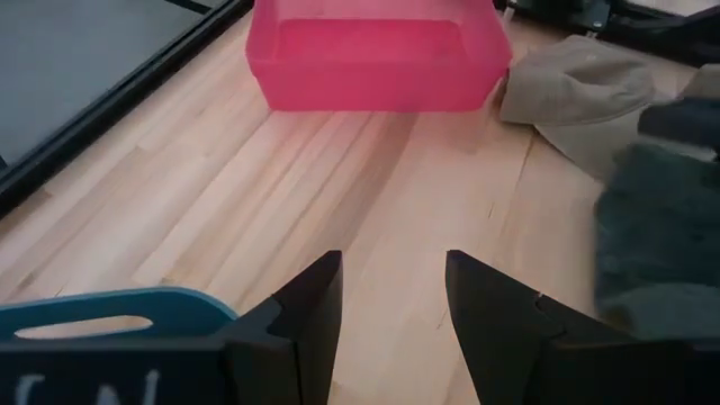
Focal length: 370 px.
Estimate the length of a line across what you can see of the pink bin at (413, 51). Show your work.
Actual size: about 25.9 cm
Edge pixels: (248, 55), (511, 55)
Size in pixels = 511 - 248 = 263 px
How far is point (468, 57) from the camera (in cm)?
45.1
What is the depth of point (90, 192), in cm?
32.9
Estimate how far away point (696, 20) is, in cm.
44.7
